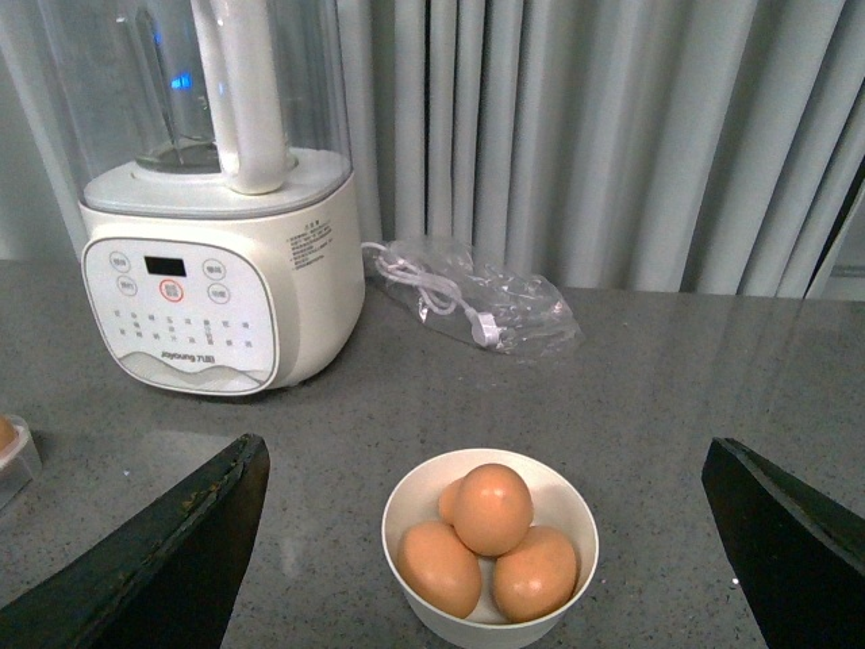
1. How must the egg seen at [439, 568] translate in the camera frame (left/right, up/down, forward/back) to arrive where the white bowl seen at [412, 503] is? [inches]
0.6 left, then 0.8 up, then 1.8 forward
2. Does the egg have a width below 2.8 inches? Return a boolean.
true
